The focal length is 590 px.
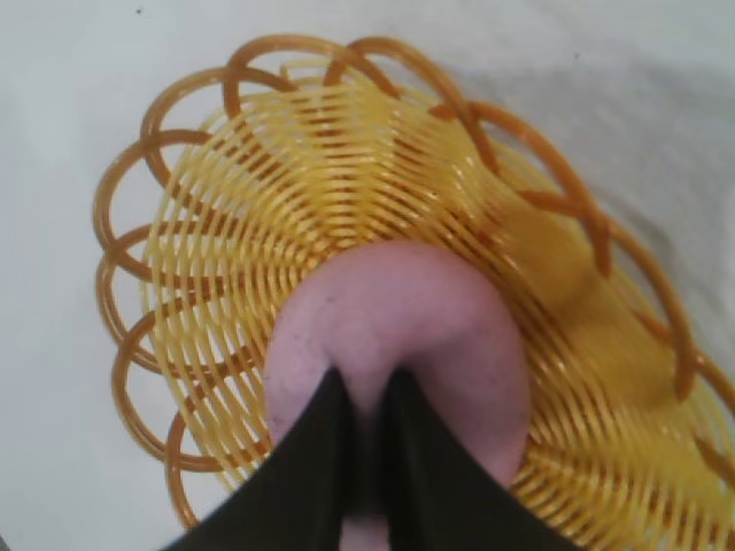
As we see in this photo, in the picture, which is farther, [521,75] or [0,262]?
[0,262]

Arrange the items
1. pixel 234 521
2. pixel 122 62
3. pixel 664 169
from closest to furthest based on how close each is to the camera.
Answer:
pixel 234 521 → pixel 664 169 → pixel 122 62

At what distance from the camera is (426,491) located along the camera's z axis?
78 millimetres

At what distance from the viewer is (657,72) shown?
0.446 feet

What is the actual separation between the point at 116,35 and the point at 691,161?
6.78 inches

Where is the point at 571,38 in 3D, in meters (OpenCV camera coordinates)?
(0.047, -0.053, 0.141)

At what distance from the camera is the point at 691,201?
136 mm

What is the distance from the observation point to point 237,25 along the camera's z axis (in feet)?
0.569

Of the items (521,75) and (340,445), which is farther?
(521,75)

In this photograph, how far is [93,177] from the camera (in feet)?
0.664

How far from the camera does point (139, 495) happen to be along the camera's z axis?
21.8 cm

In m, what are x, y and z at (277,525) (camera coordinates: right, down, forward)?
(-0.011, 0.031, 0.070)

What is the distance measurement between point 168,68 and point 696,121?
0.485 feet

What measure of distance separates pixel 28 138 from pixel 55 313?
0.064 metres

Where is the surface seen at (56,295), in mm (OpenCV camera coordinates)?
(-115, 12, 218)

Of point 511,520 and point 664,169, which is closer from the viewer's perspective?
point 511,520

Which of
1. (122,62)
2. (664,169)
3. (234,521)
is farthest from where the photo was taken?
(122,62)

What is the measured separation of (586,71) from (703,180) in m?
0.037

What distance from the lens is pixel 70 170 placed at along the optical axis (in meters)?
0.207

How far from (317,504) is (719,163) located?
117 mm

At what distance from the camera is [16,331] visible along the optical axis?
0.229m

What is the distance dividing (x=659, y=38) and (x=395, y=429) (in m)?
0.107

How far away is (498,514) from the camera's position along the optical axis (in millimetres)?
73
